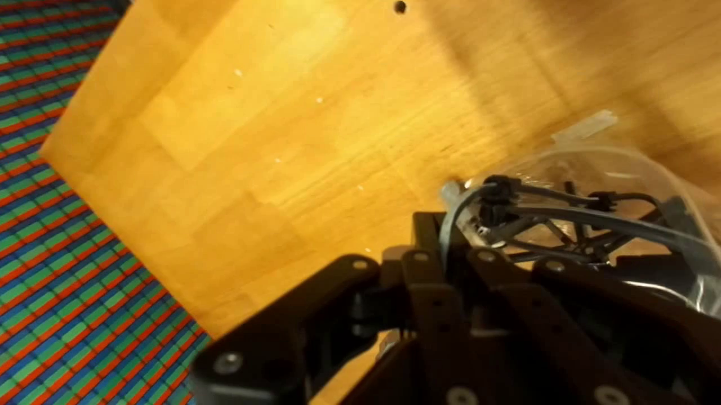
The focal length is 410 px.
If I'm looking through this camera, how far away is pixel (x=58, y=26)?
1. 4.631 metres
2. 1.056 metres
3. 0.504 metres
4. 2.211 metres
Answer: 2
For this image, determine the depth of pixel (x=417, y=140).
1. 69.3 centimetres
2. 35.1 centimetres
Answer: 2
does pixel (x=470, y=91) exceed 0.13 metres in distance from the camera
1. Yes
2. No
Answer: 1
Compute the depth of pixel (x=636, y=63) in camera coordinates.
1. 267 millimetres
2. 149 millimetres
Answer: 1
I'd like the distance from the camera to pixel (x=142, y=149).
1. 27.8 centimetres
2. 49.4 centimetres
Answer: 2
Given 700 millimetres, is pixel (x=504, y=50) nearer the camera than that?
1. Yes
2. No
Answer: 1
